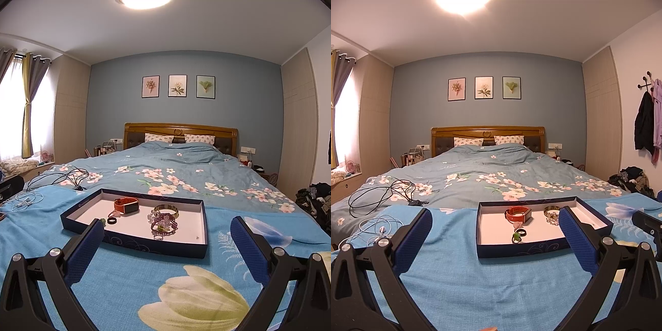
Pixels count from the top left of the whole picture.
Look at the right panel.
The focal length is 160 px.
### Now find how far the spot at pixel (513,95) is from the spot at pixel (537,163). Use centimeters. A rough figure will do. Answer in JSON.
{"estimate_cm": 132}

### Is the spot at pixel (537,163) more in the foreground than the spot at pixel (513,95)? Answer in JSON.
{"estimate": true}

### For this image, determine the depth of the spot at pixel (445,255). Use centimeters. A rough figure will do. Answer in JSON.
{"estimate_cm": 24}

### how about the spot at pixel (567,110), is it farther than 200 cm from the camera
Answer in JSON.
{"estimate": true}

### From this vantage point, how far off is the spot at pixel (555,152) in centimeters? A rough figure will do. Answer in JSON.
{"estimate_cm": 253}

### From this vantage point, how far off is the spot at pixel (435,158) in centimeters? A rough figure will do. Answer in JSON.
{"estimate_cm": 174}

